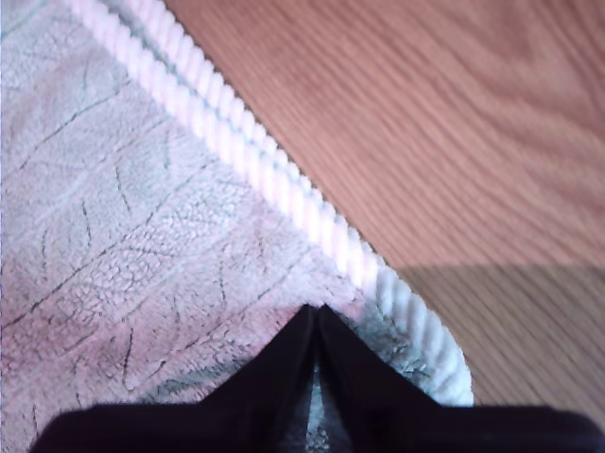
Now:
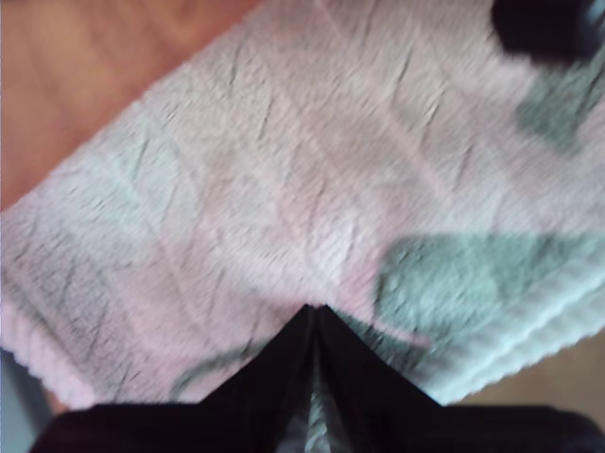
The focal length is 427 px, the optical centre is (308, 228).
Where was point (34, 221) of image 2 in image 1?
out of view
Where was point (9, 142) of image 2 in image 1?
out of view
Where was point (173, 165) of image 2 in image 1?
out of view
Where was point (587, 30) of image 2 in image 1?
moved
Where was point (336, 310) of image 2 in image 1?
moved
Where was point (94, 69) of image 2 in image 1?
out of view
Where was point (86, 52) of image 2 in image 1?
out of view
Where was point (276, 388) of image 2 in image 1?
on the gripper
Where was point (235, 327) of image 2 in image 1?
out of view
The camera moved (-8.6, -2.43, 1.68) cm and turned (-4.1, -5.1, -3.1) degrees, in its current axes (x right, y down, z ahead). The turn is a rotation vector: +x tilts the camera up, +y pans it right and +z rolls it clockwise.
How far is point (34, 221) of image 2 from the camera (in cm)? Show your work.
In image 1: out of view, so can't triangulate
Depth ≈ 15.2 cm
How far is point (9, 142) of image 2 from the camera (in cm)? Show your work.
In image 1: out of view, so can't triangulate
Depth ≈ 16.6 cm
